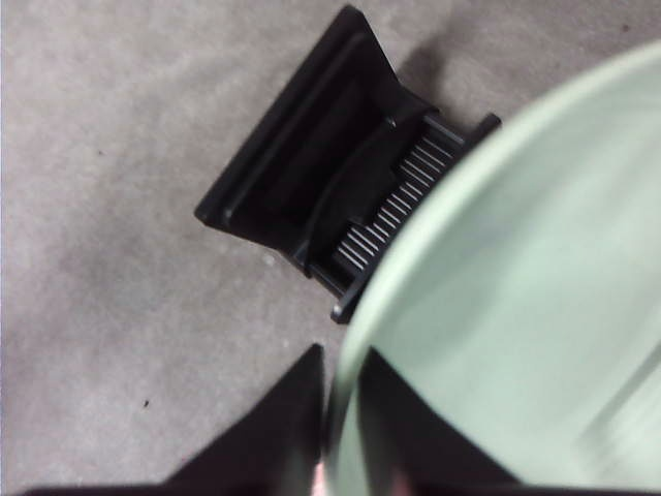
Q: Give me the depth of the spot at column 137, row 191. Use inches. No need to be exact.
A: Roughly 13 in.
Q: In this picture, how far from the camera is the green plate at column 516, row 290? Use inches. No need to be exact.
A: Roughly 6 in.
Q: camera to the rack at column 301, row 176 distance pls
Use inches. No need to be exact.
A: Roughly 9 in.
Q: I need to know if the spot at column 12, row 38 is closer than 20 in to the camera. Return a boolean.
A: True
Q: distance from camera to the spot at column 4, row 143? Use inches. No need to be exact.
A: Roughly 14 in.
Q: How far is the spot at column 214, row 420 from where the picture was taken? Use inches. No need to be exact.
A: Roughly 11 in.
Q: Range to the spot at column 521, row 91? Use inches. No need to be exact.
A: Roughly 10 in.
